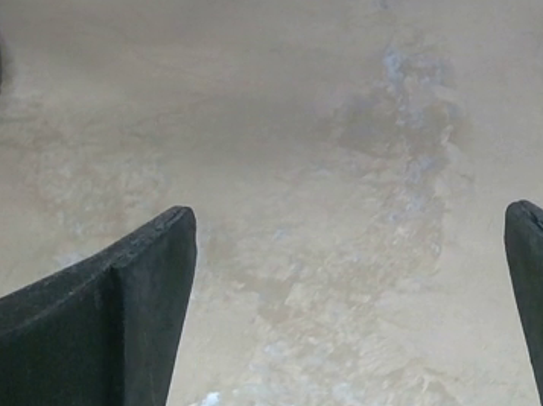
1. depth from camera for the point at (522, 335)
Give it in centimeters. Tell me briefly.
Around 39.2 cm.
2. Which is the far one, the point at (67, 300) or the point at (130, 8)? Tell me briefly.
My answer is the point at (130, 8).
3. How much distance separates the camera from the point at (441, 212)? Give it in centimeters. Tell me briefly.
It's about 39.9 cm away.
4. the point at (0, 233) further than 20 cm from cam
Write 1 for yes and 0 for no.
1
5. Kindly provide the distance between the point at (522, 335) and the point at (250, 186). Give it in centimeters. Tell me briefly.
They're about 21.0 cm apart.
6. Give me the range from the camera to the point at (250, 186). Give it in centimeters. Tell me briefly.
Looks like 41.4 cm.
